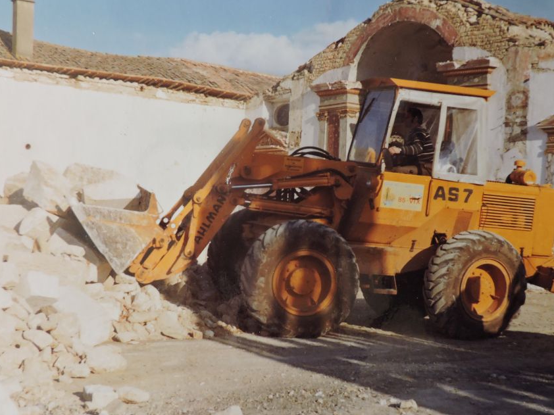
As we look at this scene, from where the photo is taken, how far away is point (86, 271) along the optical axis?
679cm

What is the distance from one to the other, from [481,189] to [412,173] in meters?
0.91

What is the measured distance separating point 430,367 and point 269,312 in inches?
65.4

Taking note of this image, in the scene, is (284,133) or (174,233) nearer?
(174,233)

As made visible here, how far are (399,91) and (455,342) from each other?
2750mm

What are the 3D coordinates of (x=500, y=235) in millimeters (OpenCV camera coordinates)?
(2647, 328, 7842)

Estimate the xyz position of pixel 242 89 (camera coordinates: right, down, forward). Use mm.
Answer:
(-1039, -3564, 20030)

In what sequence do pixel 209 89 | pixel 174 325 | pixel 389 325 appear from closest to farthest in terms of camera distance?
pixel 174 325
pixel 389 325
pixel 209 89

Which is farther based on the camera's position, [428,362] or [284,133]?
[284,133]

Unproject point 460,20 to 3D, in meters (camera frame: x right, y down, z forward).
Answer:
(3.85, -3.91, 13.78)

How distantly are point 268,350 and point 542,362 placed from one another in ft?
8.55

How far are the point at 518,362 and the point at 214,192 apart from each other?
11.3 ft

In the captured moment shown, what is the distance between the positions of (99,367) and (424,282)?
352 centimetres

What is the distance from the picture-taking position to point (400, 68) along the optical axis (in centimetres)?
1718

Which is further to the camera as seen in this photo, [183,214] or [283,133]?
[283,133]

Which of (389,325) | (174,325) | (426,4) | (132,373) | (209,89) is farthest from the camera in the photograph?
(209,89)

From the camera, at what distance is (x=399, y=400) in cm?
479

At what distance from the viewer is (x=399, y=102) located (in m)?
7.01

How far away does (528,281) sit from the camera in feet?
26.5

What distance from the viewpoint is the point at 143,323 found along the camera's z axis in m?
6.68

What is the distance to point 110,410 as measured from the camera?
4303 mm

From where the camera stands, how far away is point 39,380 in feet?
16.0

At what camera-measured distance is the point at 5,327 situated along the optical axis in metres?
5.27
